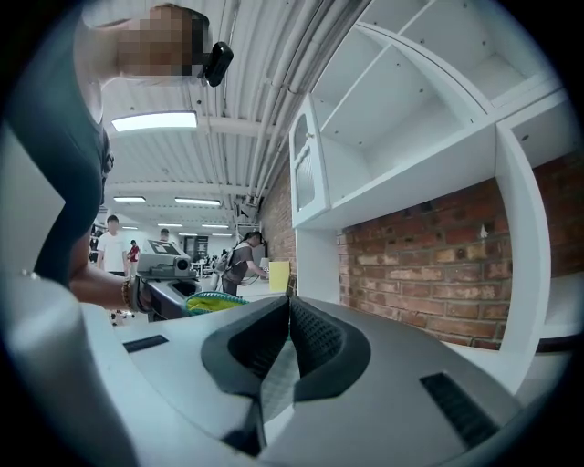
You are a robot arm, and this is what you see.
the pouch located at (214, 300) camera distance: 118 millimeters
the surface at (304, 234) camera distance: 673 millimeters
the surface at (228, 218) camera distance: 3904 millimeters
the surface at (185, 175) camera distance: 2554 millimeters
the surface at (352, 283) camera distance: 692 millimeters
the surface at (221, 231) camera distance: 3887 millimeters
